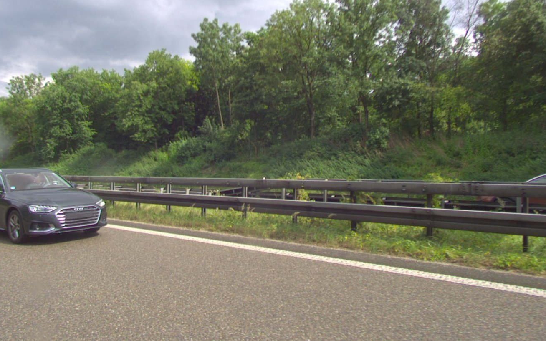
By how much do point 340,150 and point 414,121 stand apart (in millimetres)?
7115

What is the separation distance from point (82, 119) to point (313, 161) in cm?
5001

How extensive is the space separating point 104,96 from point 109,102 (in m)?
6.58

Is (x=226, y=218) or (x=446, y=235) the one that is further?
(x=226, y=218)

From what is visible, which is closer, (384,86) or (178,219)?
(178,219)

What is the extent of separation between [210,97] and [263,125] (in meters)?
20.8

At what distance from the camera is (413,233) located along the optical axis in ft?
25.3

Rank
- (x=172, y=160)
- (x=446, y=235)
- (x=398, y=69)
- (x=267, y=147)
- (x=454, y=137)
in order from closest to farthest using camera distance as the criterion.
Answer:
(x=446, y=235) → (x=454, y=137) → (x=398, y=69) → (x=267, y=147) → (x=172, y=160)

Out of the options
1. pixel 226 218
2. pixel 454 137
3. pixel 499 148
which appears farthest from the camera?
pixel 454 137

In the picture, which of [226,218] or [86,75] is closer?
[226,218]

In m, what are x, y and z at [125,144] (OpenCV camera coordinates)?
(-25.71, -4.43, 69.73)

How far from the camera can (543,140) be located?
1192 inches

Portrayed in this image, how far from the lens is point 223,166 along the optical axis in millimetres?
43889

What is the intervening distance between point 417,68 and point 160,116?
99.2 feet

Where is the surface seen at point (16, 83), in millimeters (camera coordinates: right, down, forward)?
(-47301, -15685, 71291)

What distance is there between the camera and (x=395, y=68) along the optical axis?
39213 mm

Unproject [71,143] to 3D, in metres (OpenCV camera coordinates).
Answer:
(-34.74, -4.43, 67.83)

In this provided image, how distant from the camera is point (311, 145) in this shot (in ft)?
129

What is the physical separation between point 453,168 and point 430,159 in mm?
2297

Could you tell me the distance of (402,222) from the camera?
288 inches

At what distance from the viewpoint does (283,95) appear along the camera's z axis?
42.2m

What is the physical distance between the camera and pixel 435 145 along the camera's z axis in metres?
35.5

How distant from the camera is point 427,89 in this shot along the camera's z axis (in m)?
34.3
